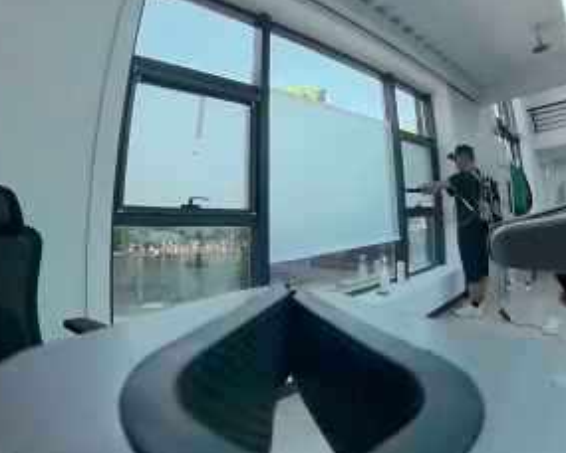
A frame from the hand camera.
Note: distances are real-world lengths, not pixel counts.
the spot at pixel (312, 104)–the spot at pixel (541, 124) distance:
16.9 feet.
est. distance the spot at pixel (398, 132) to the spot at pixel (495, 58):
5.8 feet.
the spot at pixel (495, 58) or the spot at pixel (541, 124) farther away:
The spot at pixel (541, 124).
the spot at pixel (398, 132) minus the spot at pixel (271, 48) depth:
3.0 feet.
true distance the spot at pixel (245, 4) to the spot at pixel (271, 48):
1.3 feet.
